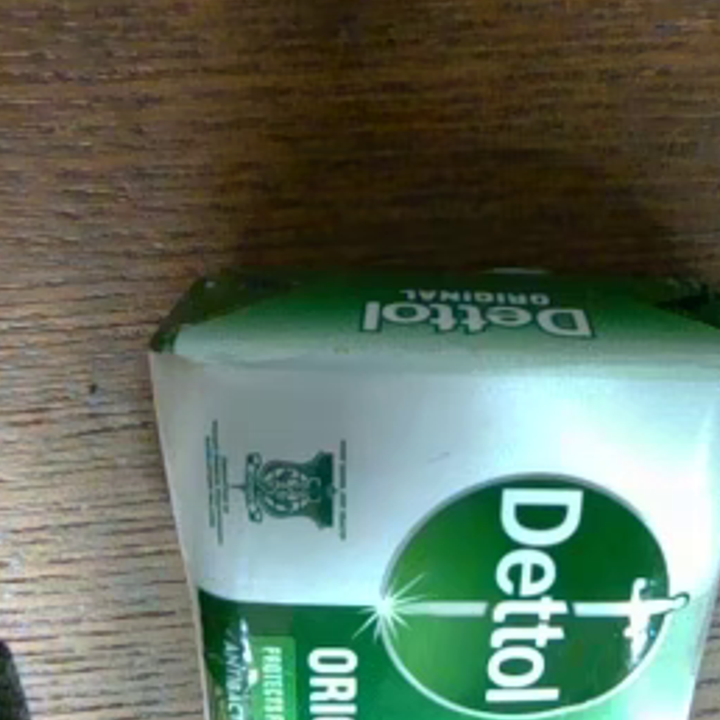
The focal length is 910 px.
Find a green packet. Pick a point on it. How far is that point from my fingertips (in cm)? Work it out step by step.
Where the fingertips would meet: pixel (466, 688), depth: about 9.5 cm
Green packet: pixel (456, 439), depth: about 8.0 cm
Ahead = object depth - fingertip depth = 8.0 - 9.5 = -1.5 cm
Right of the fingertips: about -0.1 cm
Down from the fingertips: about -2.7 cm
Total distance = sqrt(ahead^2 + right^2 + down^2) = sqrt((-1.5)^2 + (-0.1)^2 + (-2.7)^2) = 3.1 cm
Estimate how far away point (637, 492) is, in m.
0.082
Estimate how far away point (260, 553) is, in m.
0.082
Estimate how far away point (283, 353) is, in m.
0.077
